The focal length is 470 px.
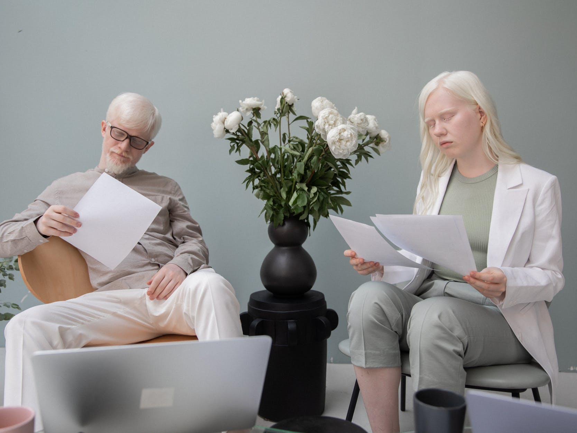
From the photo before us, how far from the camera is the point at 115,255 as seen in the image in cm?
155

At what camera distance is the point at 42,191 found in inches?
99.4

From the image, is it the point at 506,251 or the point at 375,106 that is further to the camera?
the point at 375,106

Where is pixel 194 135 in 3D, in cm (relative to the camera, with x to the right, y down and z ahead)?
(-49, -42, 246)

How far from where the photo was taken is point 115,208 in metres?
1.49

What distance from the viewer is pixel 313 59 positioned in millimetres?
2410

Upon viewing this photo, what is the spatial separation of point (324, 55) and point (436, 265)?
1.29 m

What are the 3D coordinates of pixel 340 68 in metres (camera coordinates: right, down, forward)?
(0.26, -0.75, 2.40)

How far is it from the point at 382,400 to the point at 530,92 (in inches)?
68.4

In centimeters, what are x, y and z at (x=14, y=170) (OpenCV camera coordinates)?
(-142, -24, 249)

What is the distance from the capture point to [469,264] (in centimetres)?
125

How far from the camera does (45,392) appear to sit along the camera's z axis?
715mm

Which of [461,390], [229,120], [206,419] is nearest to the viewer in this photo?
[206,419]

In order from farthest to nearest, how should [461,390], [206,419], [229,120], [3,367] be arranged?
[3,367] → [229,120] → [461,390] → [206,419]

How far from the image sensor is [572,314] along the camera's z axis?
7.73 feet

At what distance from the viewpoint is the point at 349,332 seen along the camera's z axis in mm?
1484

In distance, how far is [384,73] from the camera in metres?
2.39

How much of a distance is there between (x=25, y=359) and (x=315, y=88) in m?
1.74

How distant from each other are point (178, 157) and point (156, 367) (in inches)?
72.6

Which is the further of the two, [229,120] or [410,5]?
[410,5]

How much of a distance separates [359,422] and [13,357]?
1.24m

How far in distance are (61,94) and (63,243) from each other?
1.12 meters

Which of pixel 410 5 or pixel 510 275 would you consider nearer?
pixel 510 275
